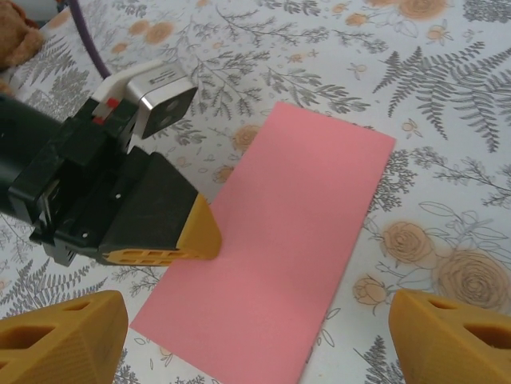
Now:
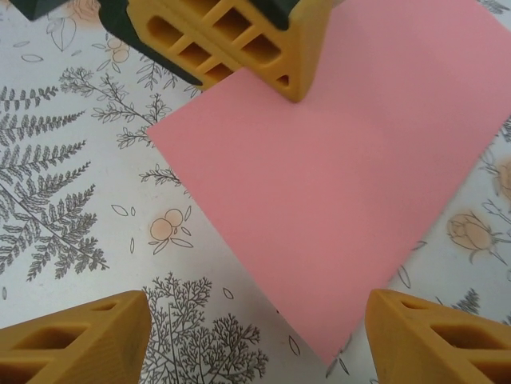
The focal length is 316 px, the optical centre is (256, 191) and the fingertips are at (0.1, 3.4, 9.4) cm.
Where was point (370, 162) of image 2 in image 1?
[275, 270]
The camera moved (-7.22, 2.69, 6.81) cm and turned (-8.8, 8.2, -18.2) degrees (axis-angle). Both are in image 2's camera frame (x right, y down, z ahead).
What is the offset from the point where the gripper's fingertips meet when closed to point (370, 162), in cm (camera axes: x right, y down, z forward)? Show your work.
Match in image 1: (275, 270)
Lens distortion: small
Corrected for the turn = (275, 270) rotated by (8.8, -8.2, 18.2) degrees = (213, 216)
Disparity in x = 213 - 370 = -157 px
Pixels from centre = 213 - 256 = -43 px
Depth = (focal length * move right - pixels from centre * move ahead) / disparity = (316 * (-7.22) - (-43) * 6.81) / (-157) = (-2281.52 - (-292.83)) / (-157) = -1988.69 / (-157) = 12.7 cm
Right of the camera = (x - centre x) * depth / focal length = (370 - 256) * 12.7 / 316 = 4.6 cm
Down from the camera = (y - centre y) * depth / focal length = (162 - 191) * 12.7 / 316 = -1.2 cm
Offset = (right, down, depth) - fingertips = (4.6, -1.2, 12.7) - (0.1, 3.4, 9.4) = (4.5, -4.6, 3.3) cm
If I closed now, would that point be between the fingertips? no
